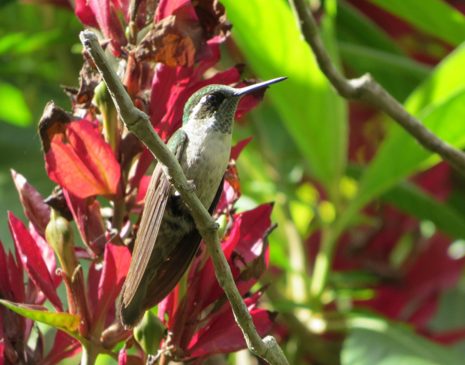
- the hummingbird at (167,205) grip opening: 2.4 centimetres
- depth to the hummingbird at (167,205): 26.8 centimetres
